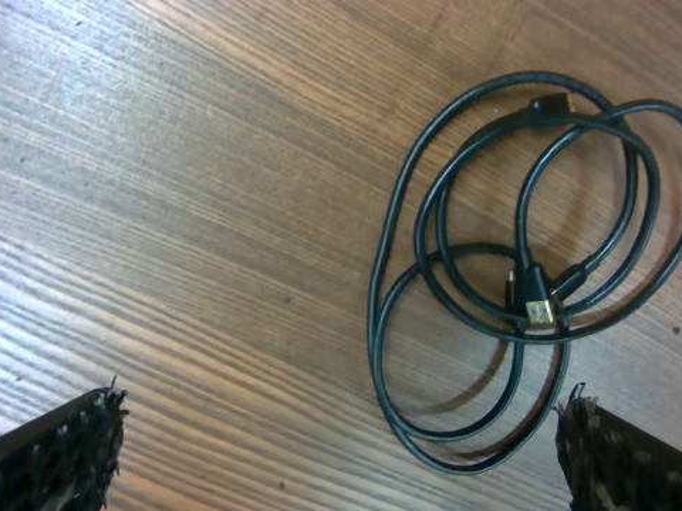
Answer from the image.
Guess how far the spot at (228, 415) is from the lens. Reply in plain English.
The distance from the camera to the spot at (228, 415) is 0.248m.

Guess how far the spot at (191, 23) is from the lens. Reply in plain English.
The distance from the camera to the spot at (191, 23) is 0.213m.

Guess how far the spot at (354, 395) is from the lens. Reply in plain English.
The distance from the camera to the spot at (354, 395) is 0.257m.

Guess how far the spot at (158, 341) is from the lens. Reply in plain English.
The distance from the camera to the spot at (158, 341) is 0.236m.

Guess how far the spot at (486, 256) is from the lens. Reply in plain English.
The distance from the camera to the spot at (486, 256) is 0.254m.

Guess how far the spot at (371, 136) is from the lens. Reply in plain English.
The distance from the camera to the spot at (371, 136) is 0.234m.

